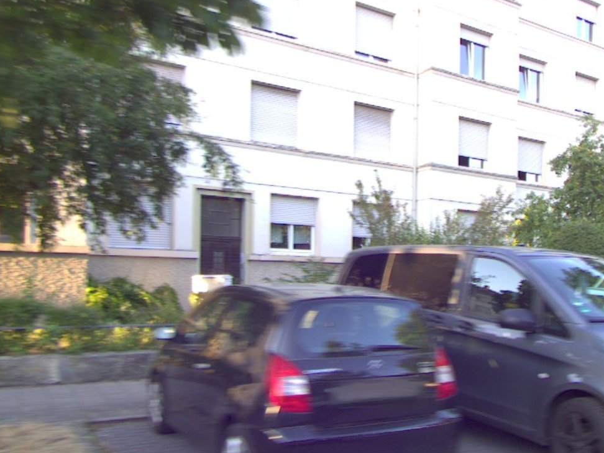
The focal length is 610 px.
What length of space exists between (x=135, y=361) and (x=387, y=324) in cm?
570

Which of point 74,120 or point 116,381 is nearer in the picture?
point 116,381

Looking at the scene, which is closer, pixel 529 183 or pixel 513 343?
pixel 513 343

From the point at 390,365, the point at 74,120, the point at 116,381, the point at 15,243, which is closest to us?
the point at 390,365

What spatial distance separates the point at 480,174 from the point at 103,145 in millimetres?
14643

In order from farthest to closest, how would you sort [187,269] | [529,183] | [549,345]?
[529,183] → [187,269] → [549,345]

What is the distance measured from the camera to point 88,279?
14.7m

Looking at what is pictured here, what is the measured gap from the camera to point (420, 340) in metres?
4.11

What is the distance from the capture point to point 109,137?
10.8 meters

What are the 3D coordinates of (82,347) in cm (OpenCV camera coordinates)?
(-301, 161, 857)

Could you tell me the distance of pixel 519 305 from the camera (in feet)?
16.6

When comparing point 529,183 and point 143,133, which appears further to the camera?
point 529,183

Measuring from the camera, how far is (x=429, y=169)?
1989cm

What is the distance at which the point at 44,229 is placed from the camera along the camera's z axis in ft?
38.3

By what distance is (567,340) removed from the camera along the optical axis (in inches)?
182

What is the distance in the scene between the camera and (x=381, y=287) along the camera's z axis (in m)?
4.39

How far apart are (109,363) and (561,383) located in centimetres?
615

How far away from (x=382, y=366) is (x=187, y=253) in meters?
13.0

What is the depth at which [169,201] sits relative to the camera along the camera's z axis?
646 inches

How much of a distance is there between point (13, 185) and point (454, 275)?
7688 millimetres

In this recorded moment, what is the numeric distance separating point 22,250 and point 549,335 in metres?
12.3

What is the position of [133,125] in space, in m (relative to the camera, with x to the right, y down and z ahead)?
(-2.50, -1.43, 9.54)

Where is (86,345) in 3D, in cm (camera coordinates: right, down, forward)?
(-303, 163, 879)
